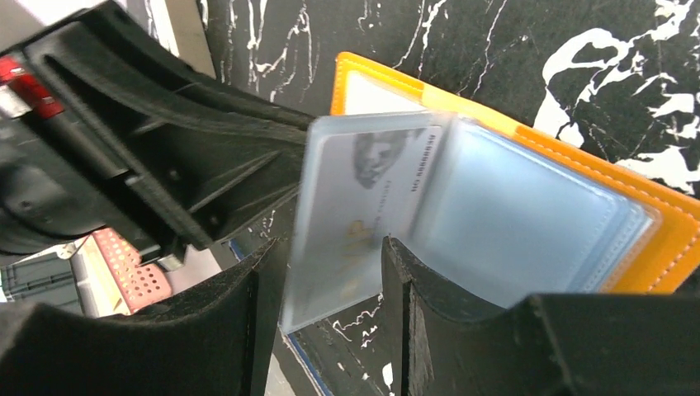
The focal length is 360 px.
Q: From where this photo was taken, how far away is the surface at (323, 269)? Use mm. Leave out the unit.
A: 143
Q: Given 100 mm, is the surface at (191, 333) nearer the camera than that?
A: Yep
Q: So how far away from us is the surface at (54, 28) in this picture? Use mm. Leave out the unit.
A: 124
